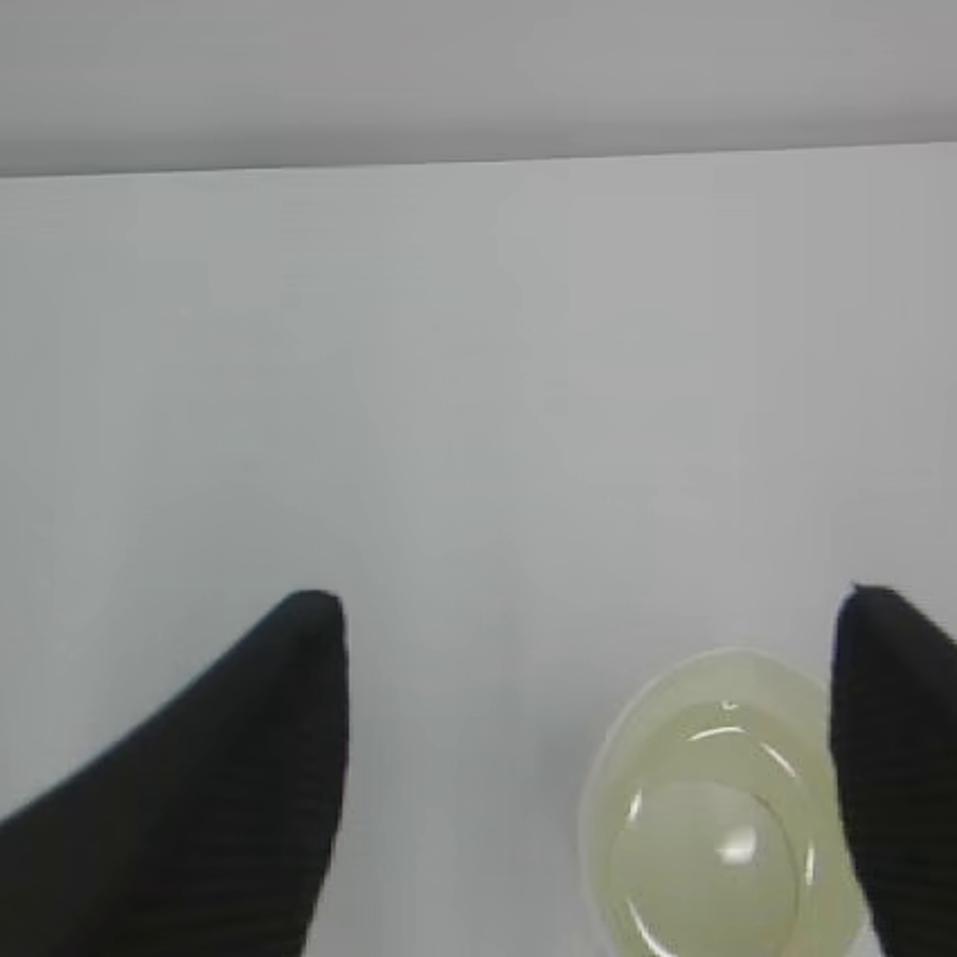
[request] How far ahead of your fingertips is the small white tapered paper cup @ <723, 836>, counting only the way the gripper faces?
[A] 9 cm
[B] 6 cm
[C] 14 cm
[D] 23 cm
[reply] C
[request] how much to nudge the hand left or right for the small white tapered paper cup @ <723, 836>
[A] right 4 cm
[B] left 4 cm
[reply] A
[request] For the gripper to line up with the small white tapered paper cup @ <723, 836>, what vertical move in the gripper frame is needed?
[A] down 16 cm
[B] up 16 cm
[reply] A
